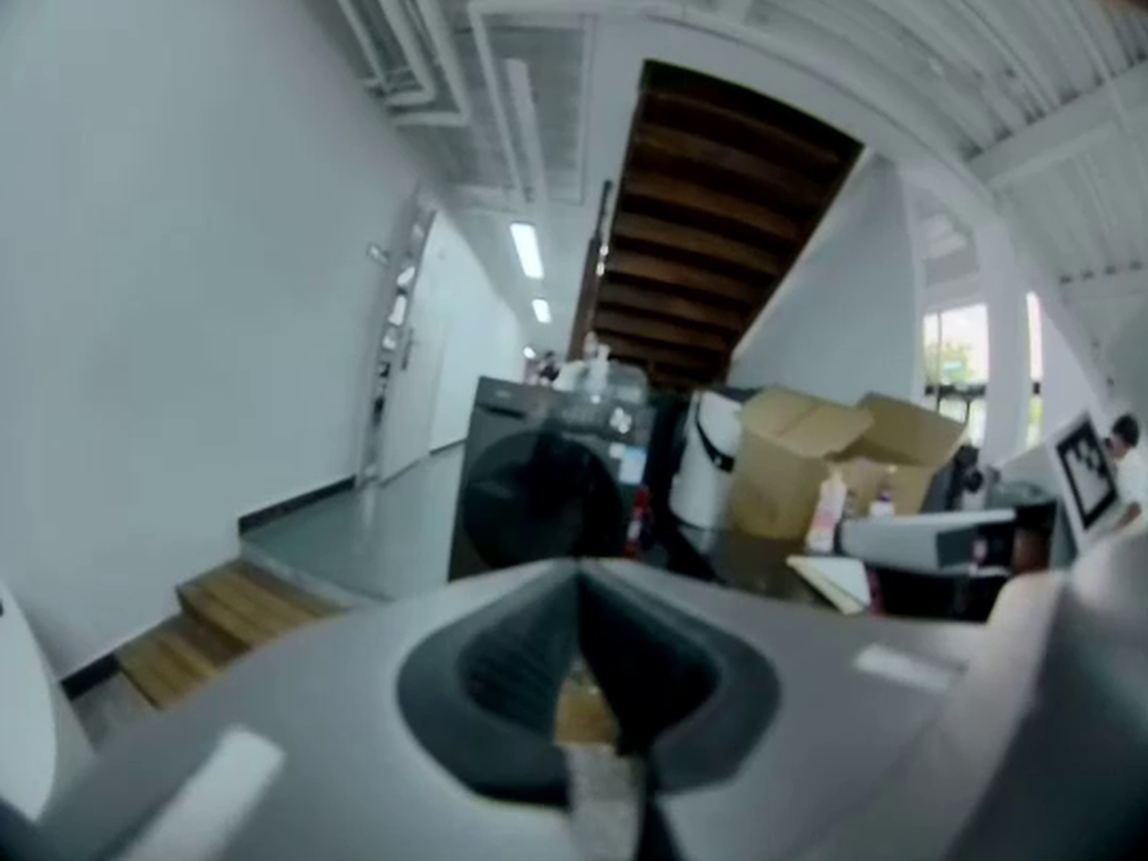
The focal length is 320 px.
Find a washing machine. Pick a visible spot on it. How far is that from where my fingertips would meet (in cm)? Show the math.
Where the fingertips would meet: at (593, 550), depth ≈ 11.0 cm
Washing machine: at (553, 470), depth ≈ 98.5 cm
Forward = object depth - fingertip depth = 98.5 - 11.0 = 87.5 cm
Right of the fingertips ≈ -6.4 cm
Down from the fingertips ≈ 15.6 cm
Total distance = sqrt(forward^2 + right^2 + down^2) = sqrt(87.5^2 + (-6.4)^2 + 15.6^2) = 89.1 cm
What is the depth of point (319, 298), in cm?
130.5
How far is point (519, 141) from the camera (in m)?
1.685
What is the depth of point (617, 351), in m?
2.727
